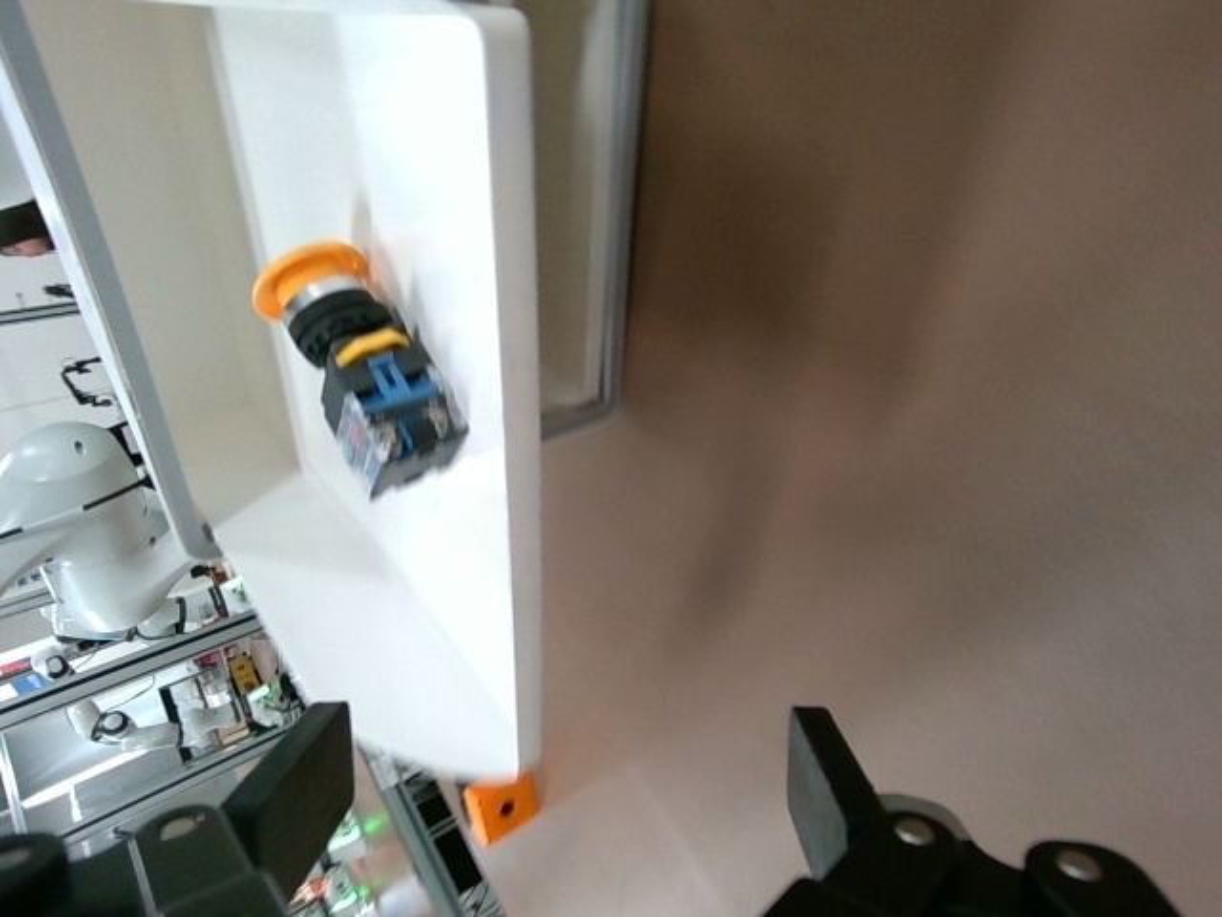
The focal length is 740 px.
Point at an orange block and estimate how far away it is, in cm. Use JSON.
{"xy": [501, 807], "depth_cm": 88.1}
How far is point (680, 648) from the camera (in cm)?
56.2
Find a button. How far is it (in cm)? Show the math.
Pixel: (363, 373)
Edge pixels: (296, 250), (426, 473)
Apparent span = sqrt((426 - 296)^2 + (473 - 250)^2) = 258 px
True span ≈ 9.8 cm
Distance from the camera = focal length * true span / apparent span = 740 * 9.8 / 258 = 28.1 cm
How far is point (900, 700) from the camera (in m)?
0.401
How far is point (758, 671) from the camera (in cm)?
49.5
